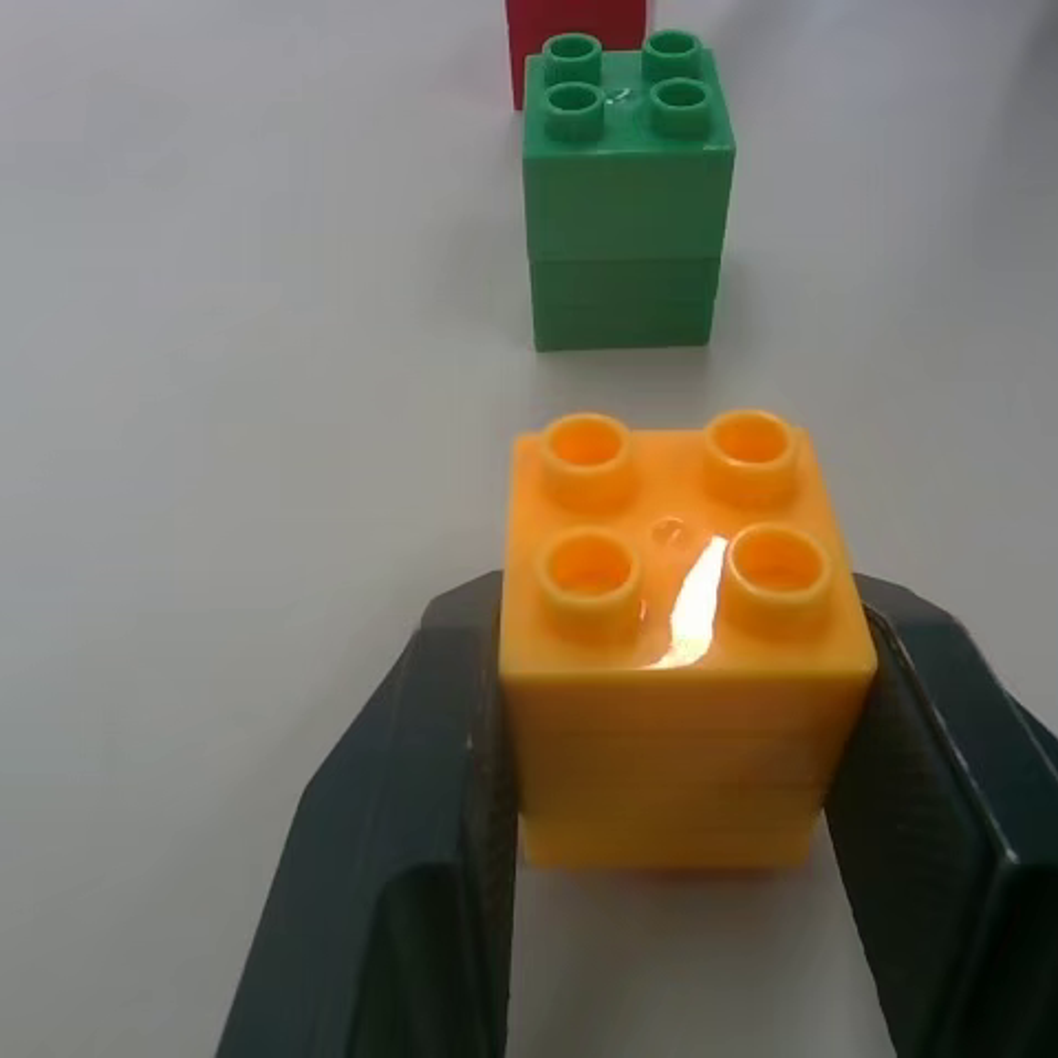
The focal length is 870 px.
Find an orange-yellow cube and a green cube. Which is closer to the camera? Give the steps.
Orange-yellow cube: pixel (677, 631), depth ≈ 7.3 cm
Green cube: pixel (627, 197), depth ≈ 13.5 cm
Depths: 7.3 < 13.5
Closer: orange-yellow cube
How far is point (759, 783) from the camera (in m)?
0.082
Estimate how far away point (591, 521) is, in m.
0.083
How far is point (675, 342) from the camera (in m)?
0.156
